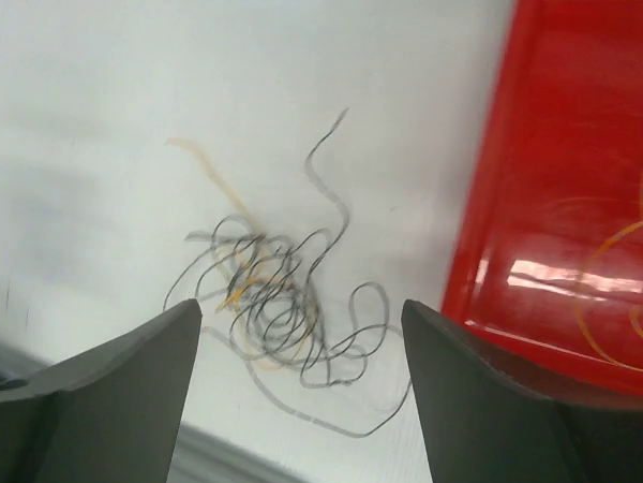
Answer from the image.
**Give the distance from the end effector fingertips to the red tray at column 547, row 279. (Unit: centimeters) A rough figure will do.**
25

